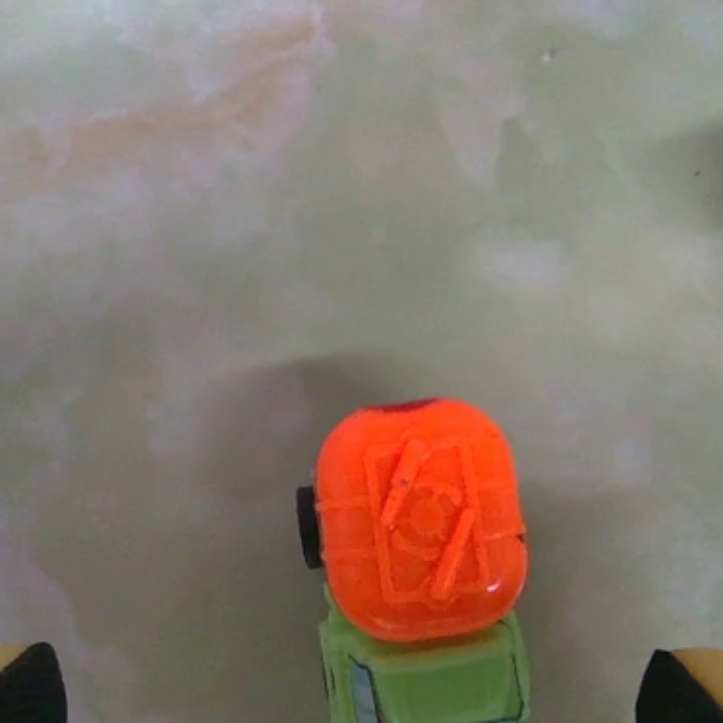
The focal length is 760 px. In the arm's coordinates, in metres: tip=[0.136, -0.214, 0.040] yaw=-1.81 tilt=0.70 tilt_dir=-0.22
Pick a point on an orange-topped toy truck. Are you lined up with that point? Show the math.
Orange-topped toy truck: at (418, 586)
Where the gripper would land if lowered vertically: (352, 638)
Offset right in the image ≈ 0.008 m
Offset up in the image ≈ 0.007 m
Image right, in the arm's axes = (cos(yaw), sin(yaw)) = (cos(-1.81), sin(-1.81)) = (-0.237, -0.972)
Image up, in the arm's axes = (-sin(yaw), cos(yaw)) = (0.972, -0.237)
Move = offset right × image right + offset up × image up = 0.008 × (-0.237, -0.972) + 0.007 × (0.972, -0.237) = (0.005, -0.009) m
Target = tip + move = (0.136, -0.214) + (0.005, -0.009) = (0.141, -0.223) m
Length of the move = √(0.005² + (-0.009)²) = 0.010 m
Lined up (within 0.02 m)? 0.010 < 0.02, so yes
